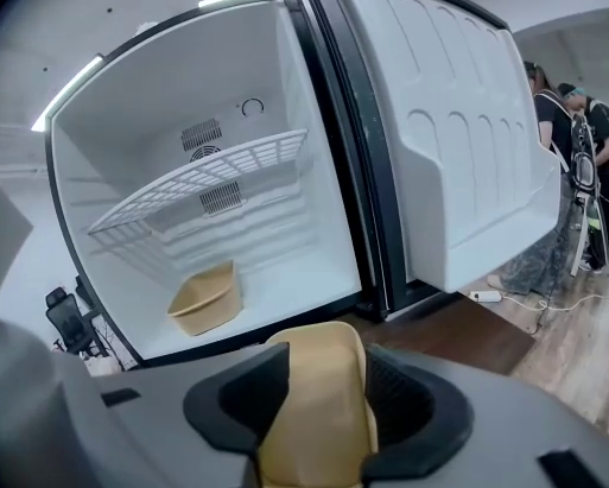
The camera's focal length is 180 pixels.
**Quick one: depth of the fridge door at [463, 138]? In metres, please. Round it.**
0.15 m

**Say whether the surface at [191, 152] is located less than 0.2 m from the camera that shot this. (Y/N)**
N

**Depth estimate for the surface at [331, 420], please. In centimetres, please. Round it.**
11 cm

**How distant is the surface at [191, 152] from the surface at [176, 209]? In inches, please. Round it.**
5 in

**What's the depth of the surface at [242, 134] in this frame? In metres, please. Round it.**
0.36 m

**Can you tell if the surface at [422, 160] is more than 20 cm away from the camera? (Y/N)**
N

